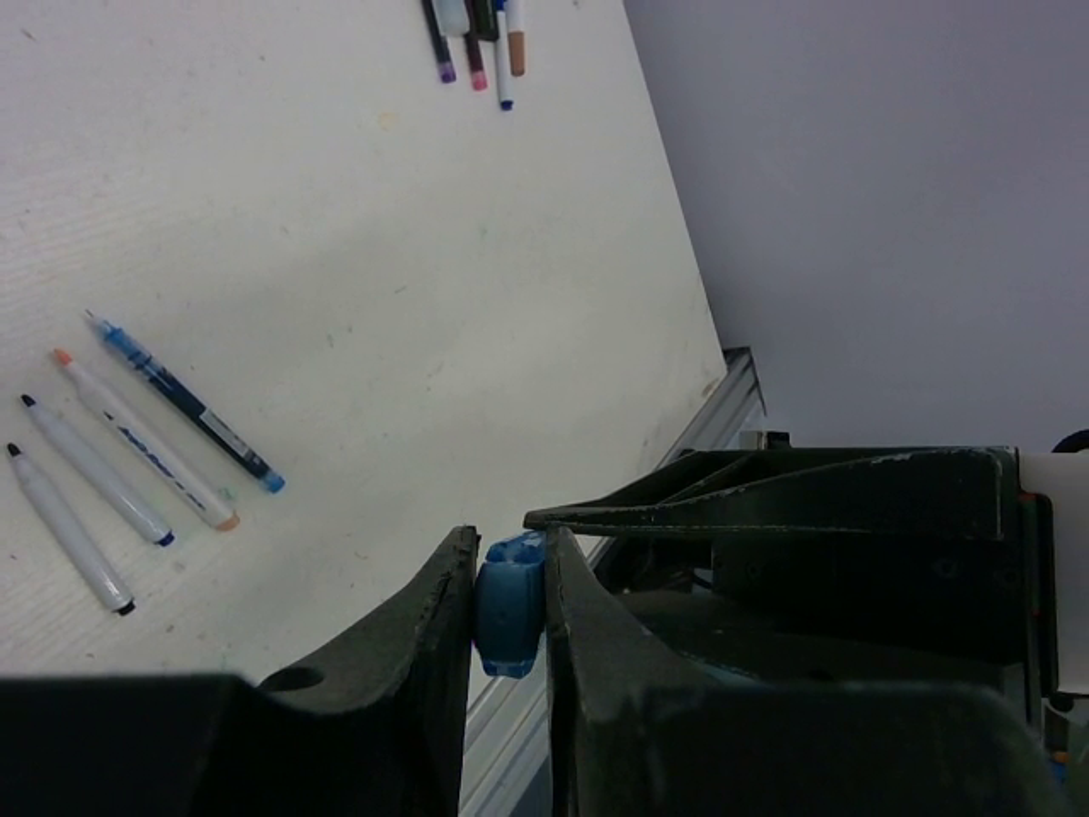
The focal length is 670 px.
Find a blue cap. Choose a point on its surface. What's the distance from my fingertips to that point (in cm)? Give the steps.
Where the fingertips would meet: pixel (518, 523), depth ~ 14.8 cm
Blue cap: pixel (507, 625), depth ~ 12.3 cm
Forward = object depth - fingertip depth = 12.3 - 14.8 = -2.5 cm
Right of the fingertips ~ -0.1 cm
Down from the fingertips ~ 1.5 cm
Straight-line distance = sqrt(forward**2 + right**2 + down**2) = sqrt((-2.5)**2 + (-0.1)**2 + 1.5**2) = 2.9 cm
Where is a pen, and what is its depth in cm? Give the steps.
Pixel: (39, 489)
Edges: (7, 444), (127, 614)
Apparent size = sqrt((127 - 7)**2 + (614 - 444)**2) = 208 px
Real size ~ 8.8 cm
Depth = focal length * real size / apparent size = 670 * 8.8 / 208 = 28.3 cm
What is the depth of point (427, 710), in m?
0.071
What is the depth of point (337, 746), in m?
0.045
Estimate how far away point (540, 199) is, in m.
0.535
